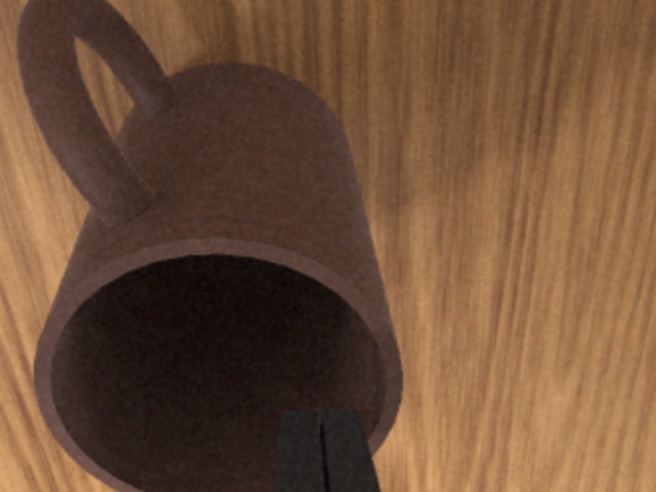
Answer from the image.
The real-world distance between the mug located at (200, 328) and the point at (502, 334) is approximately 100 mm.
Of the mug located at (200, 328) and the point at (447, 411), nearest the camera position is the mug located at (200, 328).
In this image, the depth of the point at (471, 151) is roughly 211 mm.
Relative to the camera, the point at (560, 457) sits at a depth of 277 mm.
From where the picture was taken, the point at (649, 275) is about 238 mm away.
